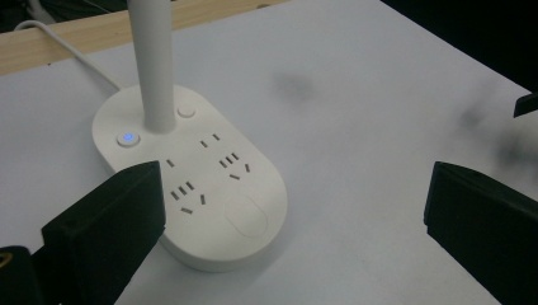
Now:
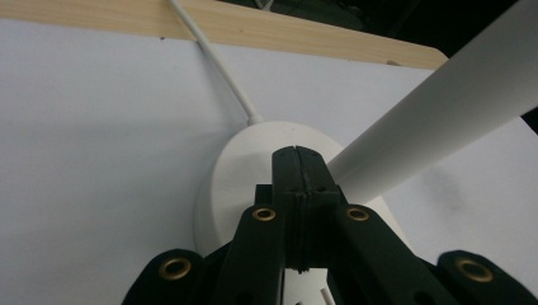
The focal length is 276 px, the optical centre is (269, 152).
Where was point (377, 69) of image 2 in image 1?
[236, 19]
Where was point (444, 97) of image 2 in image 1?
[135, 47]
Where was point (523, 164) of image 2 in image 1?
[382, 46]
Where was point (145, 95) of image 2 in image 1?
[49, 104]
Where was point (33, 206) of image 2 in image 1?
[4, 179]
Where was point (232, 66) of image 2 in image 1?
[107, 64]
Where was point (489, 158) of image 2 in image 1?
[346, 52]
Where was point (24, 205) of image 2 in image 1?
out of view
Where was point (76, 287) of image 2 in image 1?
[43, 205]
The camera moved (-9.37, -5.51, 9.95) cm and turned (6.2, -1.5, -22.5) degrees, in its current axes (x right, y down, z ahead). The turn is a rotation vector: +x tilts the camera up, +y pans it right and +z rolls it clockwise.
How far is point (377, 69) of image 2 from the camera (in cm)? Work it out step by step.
Same point in image 1: (236, 19)
Lens distortion: small
Without the rotation = (236, 19) rotated by (-6.2, 1.5, 22.5) degrees = (290, 53)
Shift in x = 290 - 377 = -87 px
Pixels from centre = 290 - 269 = 21 px
Depth = (focal length · move right - pixels from centre · move ahead) / shift = (276 · (-9.37) - 21 · 9.95) / (-87) = (-2586.12 - 208.95) / (-87) = -2795.07 / (-87) = 32.1 cm
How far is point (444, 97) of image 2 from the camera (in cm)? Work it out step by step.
Same point in image 1: (135, 47)
Lens distortion: small
Without the rotation = (135, 47) rotated by (-6.2, 1.5, 22.5) degrees = (191, 41)
Shift in x = 191 - 444 = -253 px
Pixels from centre = 191 - 269 = -78 px
Depth = (focal length · move right - pixels from centre · move ahead) / shift = (276 · (-9.37) - (-78) · 9.95) / (-253) = (-2586.12 - (-776.1)) / (-253) = -1810.02 / (-253) = 7.2 cm
